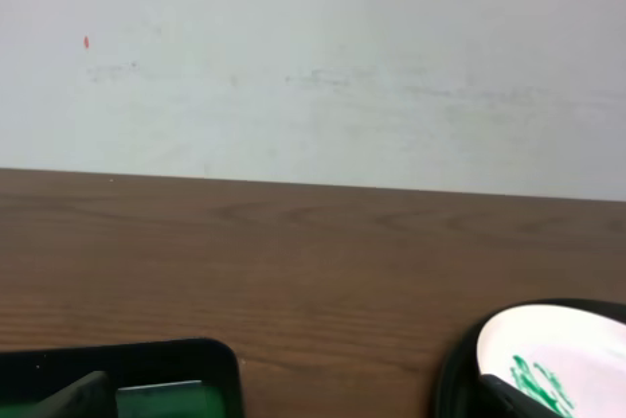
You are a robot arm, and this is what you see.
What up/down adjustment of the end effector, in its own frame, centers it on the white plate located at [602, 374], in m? down by 0.164 meters
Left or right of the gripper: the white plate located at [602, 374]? right
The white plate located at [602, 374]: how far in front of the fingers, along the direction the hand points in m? around 0.183 meters
